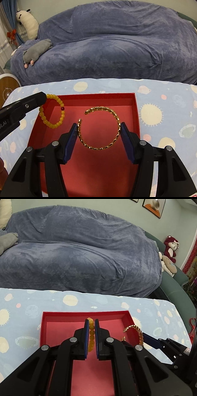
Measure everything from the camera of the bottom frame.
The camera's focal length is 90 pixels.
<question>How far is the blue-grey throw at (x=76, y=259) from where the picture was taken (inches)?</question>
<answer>Roughly 26 inches.</answer>
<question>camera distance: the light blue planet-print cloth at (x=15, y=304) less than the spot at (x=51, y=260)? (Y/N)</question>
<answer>Y</answer>
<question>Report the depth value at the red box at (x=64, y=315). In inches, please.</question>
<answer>About 9 inches from the camera.</answer>
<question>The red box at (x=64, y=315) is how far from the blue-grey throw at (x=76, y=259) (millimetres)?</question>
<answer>About 554 millimetres.</answer>
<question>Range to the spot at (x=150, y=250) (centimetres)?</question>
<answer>It's about 102 centimetres away.</answer>
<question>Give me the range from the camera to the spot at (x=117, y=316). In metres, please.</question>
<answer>It's roughly 0.28 metres from the lens.</answer>
